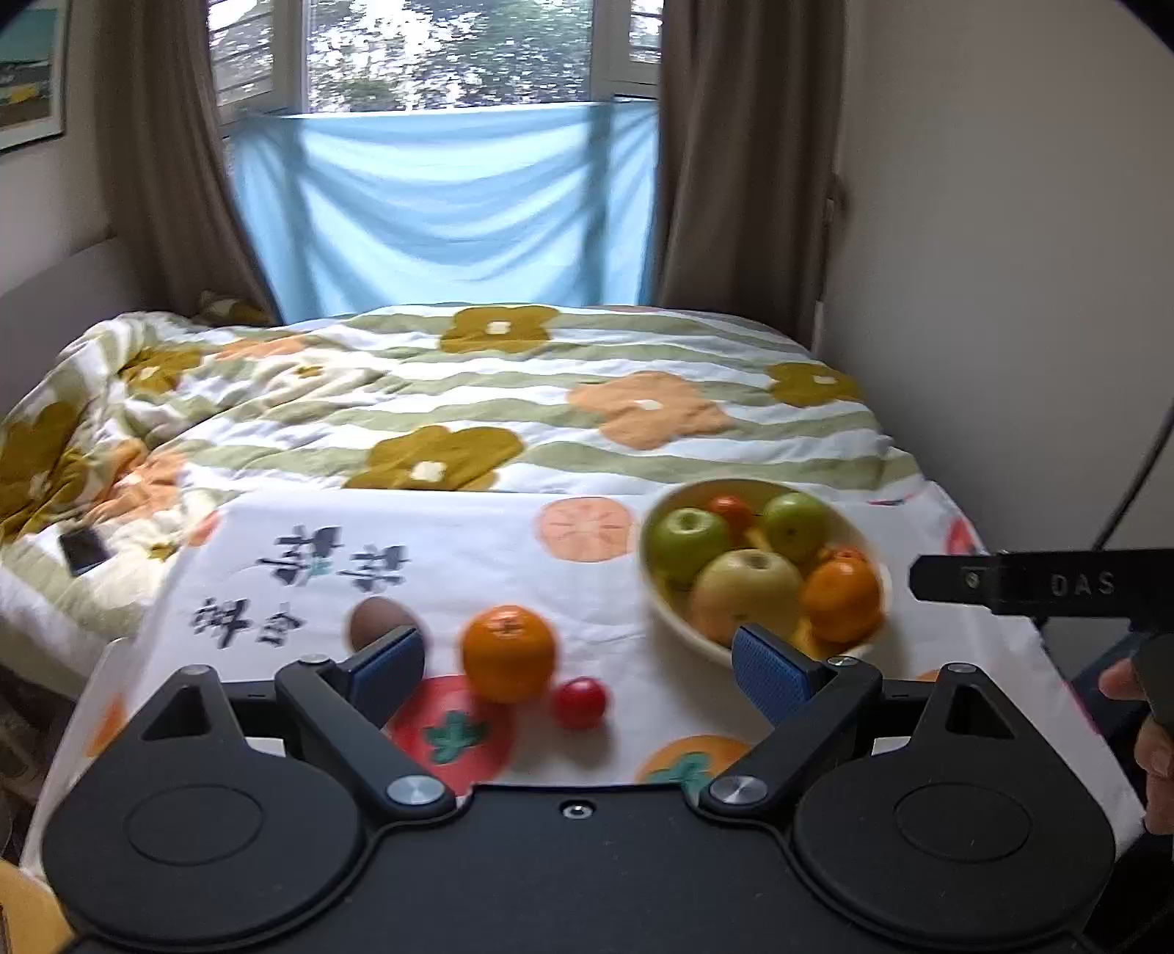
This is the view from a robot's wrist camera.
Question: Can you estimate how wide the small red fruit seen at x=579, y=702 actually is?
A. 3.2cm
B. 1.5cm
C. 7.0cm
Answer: A.

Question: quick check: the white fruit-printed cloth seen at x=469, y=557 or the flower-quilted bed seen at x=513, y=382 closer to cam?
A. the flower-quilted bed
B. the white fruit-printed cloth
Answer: B.

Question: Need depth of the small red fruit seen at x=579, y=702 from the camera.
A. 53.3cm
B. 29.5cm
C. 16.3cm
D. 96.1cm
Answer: B.

